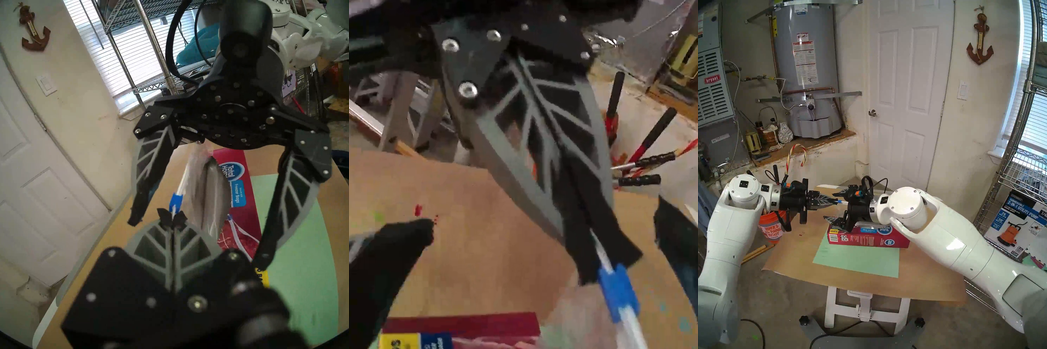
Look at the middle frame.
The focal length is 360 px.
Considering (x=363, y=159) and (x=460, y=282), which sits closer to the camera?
(x=460, y=282)

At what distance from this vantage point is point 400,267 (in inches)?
3.96

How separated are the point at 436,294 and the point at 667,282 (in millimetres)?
205

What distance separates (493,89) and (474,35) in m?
0.03

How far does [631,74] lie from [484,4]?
1265 mm

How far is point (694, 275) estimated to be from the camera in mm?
100

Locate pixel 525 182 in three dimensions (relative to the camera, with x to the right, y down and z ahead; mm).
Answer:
(0, 3, 129)

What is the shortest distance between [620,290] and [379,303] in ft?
0.21

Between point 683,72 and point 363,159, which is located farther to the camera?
point 683,72

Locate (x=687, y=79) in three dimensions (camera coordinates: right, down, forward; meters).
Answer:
(0.643, -0.365, 1.334)

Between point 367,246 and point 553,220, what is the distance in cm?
6.0

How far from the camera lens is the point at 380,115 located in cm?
149.7

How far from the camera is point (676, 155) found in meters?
1.05

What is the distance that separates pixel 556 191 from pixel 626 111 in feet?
3.79

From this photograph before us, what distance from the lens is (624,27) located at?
1.30 metres

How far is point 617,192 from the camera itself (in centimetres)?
40.1

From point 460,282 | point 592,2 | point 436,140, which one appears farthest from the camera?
point 436,140

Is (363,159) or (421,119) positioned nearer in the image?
(363,159)

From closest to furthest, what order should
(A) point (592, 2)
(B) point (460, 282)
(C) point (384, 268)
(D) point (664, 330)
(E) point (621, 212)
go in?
(C) point (384, 268)
(A) point (592, 2)
(B) point (460, 282)
(D) point (664, 330)
(E) point (621, 212)

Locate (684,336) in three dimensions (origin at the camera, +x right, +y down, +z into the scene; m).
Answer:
(0.130, 0.134, 0.285)

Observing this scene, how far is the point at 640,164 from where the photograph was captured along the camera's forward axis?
3.470 feet

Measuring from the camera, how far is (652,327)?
0.28m

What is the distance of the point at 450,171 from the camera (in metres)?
0.33
